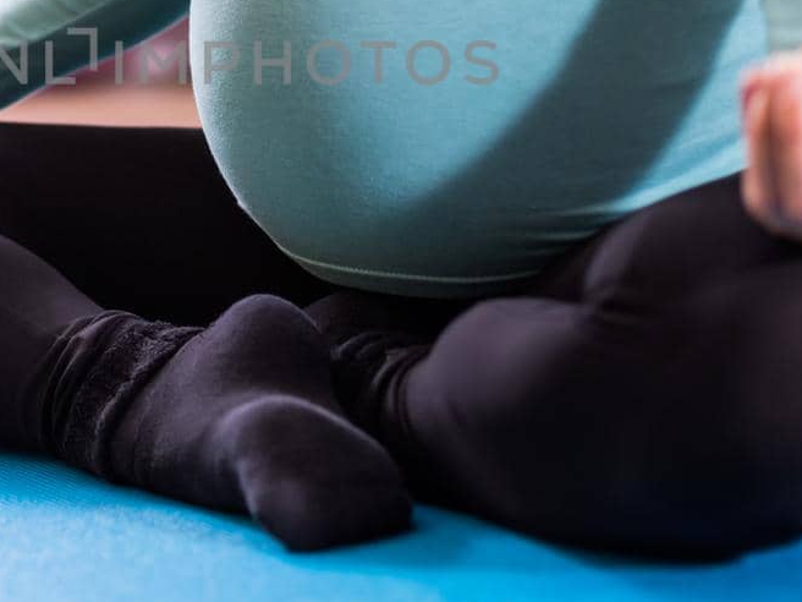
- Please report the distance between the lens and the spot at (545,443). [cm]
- 169 cm
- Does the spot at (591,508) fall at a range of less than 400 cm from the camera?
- Yes
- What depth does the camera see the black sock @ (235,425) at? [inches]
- 69 in
